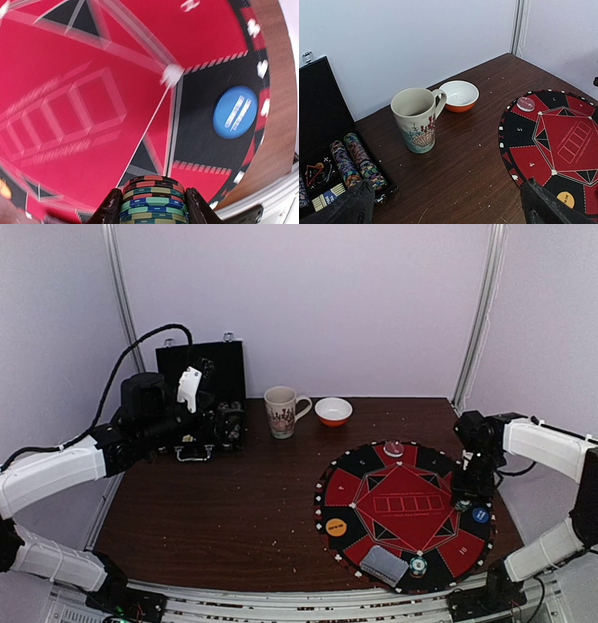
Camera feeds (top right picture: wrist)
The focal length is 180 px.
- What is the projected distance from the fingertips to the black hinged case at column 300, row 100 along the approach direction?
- about 238 millimetres
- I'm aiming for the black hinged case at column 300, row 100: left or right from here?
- left
